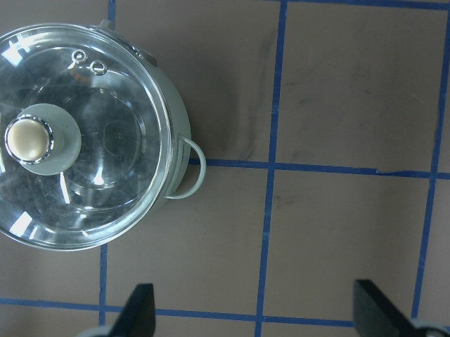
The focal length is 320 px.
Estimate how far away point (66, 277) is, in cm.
49.7
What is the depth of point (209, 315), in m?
0.499
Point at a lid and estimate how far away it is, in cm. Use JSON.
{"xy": [79, 140], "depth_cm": 31.3}
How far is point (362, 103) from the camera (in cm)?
46.4
